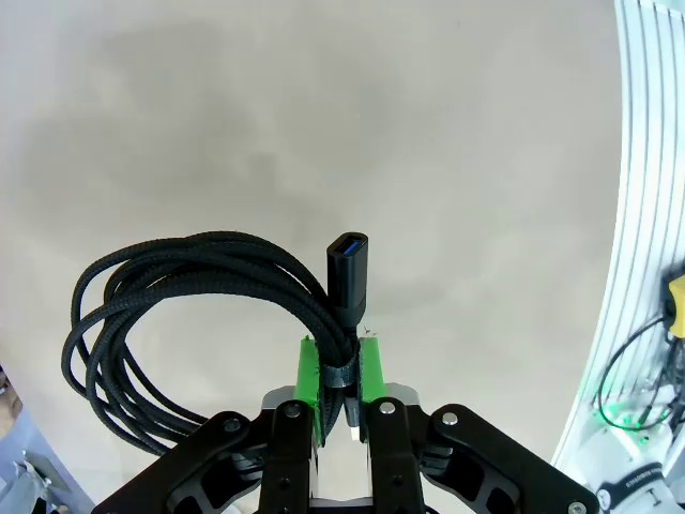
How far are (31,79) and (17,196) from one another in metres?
0.094

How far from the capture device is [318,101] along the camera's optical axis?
0.213m

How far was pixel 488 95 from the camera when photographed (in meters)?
0.209

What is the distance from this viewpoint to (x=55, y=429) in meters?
0.338

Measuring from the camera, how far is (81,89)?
0.668ft

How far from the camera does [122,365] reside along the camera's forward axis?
0.137m

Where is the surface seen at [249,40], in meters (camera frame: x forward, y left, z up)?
(0.198, 0.053, 0.132)

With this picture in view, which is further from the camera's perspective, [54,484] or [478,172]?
[54,484]

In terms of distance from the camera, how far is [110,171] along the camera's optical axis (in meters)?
0.227

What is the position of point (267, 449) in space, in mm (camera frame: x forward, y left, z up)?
(91, 19, -48)

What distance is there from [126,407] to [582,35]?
328 millimetres

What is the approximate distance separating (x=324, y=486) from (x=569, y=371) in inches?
10.28

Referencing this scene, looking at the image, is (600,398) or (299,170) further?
(600,398)

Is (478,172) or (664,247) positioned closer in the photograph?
(478,172)

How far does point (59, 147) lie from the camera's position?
0.717ft

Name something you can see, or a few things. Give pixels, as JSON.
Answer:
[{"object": "coiled black USB cable", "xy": [203, 289]}]

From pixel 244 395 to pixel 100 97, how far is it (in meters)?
0.251

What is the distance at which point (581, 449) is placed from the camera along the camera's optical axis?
527 millimetres
